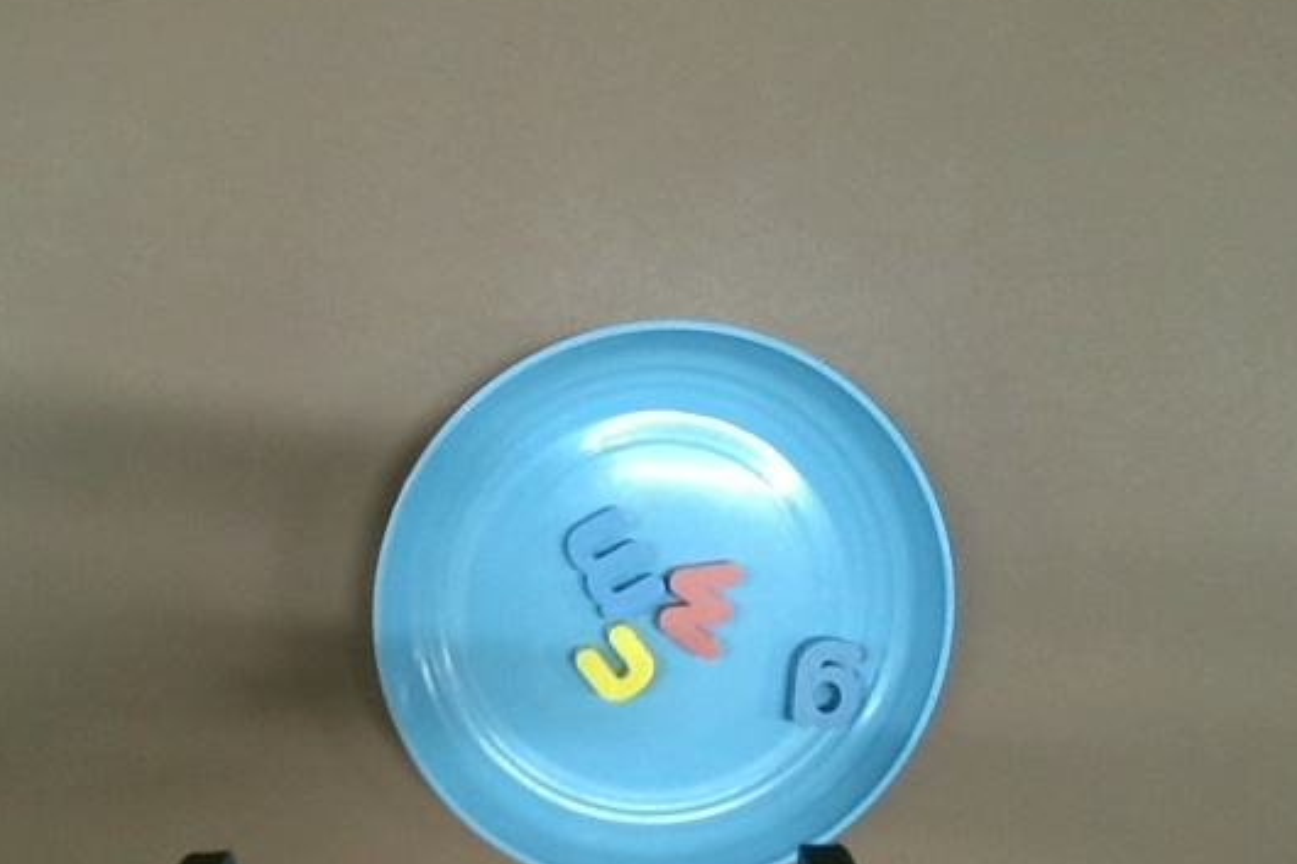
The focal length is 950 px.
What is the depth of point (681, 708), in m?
0.34
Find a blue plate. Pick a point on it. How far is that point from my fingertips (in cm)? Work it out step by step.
Where the fingertips would meet: at (520, 860), depth ~ 16.4 cm
Blue plate: at (505, 730), depth ~ 33.4 cm
Ahead = object depth - fingertip depth = 33.4 - 16.4 = 17.0 cm
Right of the fingertips ~ -1.6 cm
Down from the fingertips ~ 1.6 cm
Total distance = sqrt(ahead**2 + right**2 + down**2) = sqrt(17.0**2 + (-1.6)**2 + 1.6**2) = 17.1 cm
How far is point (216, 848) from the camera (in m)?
0.34
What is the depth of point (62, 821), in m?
0.33
